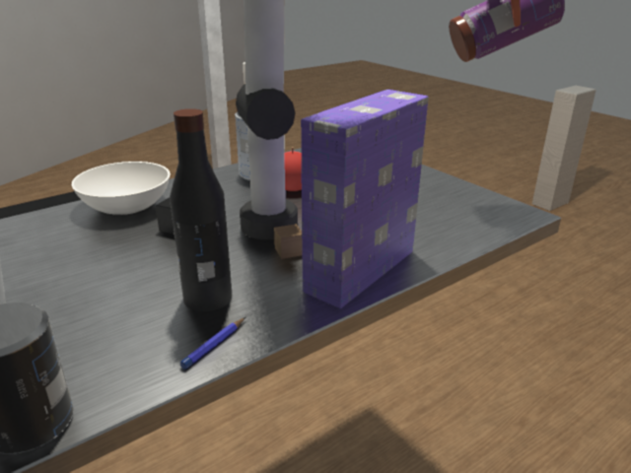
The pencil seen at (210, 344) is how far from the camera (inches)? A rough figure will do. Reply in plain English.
Roughly 23 inches.
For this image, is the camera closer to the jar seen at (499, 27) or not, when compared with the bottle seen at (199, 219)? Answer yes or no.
No
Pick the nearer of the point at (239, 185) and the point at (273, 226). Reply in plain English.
That's the point at (273, 226).
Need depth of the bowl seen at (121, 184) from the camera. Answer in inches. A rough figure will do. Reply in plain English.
It's roughly 37 inches from the lens.
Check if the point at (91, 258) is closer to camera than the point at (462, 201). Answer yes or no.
Yes
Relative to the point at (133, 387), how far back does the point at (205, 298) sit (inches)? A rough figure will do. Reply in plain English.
It's 4 inches deeper.
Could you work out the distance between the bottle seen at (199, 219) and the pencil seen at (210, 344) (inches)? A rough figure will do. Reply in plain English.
5 inches or so.
